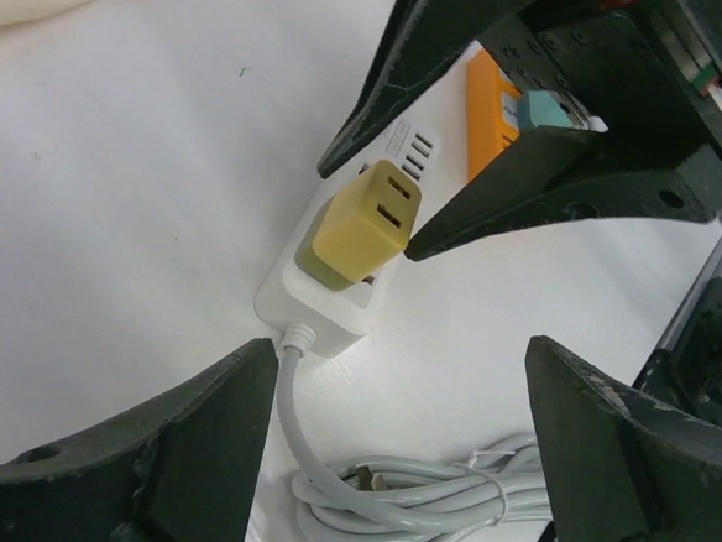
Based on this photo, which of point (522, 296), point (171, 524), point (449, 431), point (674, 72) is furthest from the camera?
point (522, 296)

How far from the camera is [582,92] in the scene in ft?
0.543

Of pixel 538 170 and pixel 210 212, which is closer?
pixel 538 170

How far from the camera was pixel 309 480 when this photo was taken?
208 millimetres

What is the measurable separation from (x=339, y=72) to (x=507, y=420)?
0.244 m

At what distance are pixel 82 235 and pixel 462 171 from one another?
247 millimetres

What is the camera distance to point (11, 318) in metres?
0.201

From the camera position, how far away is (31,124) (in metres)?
0.236

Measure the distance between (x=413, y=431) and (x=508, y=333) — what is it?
104 mm

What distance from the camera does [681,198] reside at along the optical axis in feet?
0.445

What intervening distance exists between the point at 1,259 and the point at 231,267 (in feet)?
0.283

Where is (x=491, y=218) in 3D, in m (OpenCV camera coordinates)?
(0.046, -0.018, 0.186)

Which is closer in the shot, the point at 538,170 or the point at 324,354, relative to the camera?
the point at 538,170

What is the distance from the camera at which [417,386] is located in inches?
10.97

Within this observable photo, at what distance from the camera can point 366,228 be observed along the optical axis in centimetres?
20.5

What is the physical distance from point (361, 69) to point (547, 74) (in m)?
0.212

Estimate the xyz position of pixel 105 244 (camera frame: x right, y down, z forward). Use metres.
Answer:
(-0.105, -0.011, 0.230)

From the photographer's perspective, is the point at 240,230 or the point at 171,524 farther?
the point at 240,230

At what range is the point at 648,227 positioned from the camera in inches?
19.71

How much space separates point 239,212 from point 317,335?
0.244 feet

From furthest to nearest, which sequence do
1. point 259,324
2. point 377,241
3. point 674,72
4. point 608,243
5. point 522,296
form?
point 608,243 → point 522,296 → point 259,324 → point 377,241 → point 674,72

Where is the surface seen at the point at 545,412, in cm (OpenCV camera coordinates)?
(4.4, 3.4, 12.3)

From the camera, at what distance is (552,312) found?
1.200 ft
